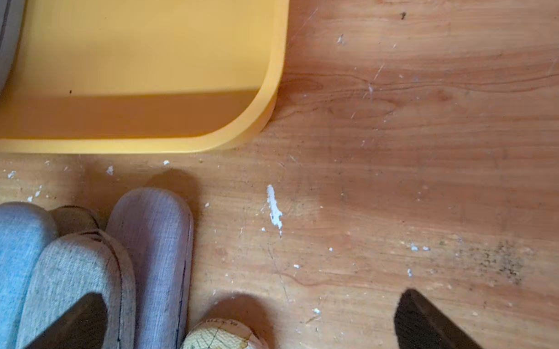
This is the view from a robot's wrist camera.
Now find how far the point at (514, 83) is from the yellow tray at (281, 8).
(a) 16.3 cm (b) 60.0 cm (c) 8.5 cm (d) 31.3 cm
(a) 16.3 cm
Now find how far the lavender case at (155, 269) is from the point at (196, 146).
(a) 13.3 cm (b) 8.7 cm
(b) 8.7 cm
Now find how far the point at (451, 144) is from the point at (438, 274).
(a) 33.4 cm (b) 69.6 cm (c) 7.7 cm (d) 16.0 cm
(c) 7.7 cm
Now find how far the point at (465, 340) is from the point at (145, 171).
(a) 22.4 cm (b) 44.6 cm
(a) 22.4 cm
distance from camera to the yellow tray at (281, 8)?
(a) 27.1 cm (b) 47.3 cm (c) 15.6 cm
(c) 15.6 cm
